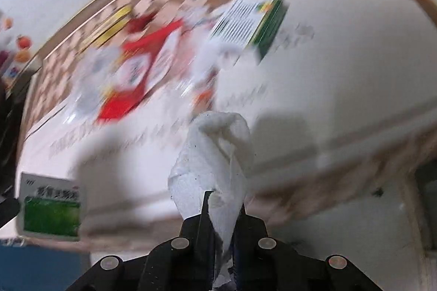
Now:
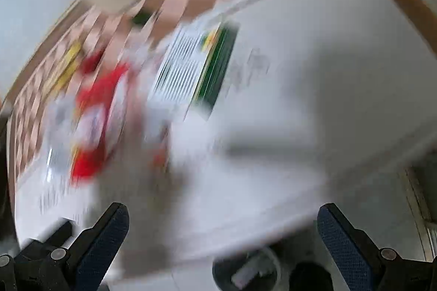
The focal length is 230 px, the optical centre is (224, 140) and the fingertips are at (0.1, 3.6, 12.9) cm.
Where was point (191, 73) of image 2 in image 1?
[248, 26]
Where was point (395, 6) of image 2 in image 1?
[420, 9]
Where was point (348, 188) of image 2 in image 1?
[371, 138]
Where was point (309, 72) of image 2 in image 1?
[348, 43]
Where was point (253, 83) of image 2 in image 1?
[299, 45]
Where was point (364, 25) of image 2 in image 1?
[394, 17]
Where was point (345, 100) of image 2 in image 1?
[376, 66]
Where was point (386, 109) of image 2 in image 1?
[408, 77]
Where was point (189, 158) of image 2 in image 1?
[234, 100]
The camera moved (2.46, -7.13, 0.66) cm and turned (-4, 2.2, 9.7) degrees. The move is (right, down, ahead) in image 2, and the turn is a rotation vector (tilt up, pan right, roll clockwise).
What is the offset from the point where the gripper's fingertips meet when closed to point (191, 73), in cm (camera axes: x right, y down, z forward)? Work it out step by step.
Same point in image 1: (248, 26)
Lens distortion: too large to triangulate
Depth by eye ≈ 22.7 cm
Right of the camera ≈ -3.4 cm
Down from the camera ≈ -6.9 cm
From the fingertips = (right, down, depth) - fingertips = (-3.4, -6.9, 22.7) - (0.1, 3.6, 12.9) = (-3.5, -10.5, 9.8) cm
Would the fingertips close on that exact spot? no
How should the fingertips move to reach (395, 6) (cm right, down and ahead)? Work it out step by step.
Same point in image 1: (420, 9)
Lens distortion: too large to triangulate
Depth by eye ≈ 15.7 cm
Right of the camera ≈ 17.7 cm
Down from the camera ≈ -14.0 cm
From the fingertips = (right, down, depth) - fingertips = (17.7, -14.0, 15.7) - (0.1, 3.6, 12.9) = (17.6, -17.6, 2.8) cm
Would the fingertips close on that exact spot? no
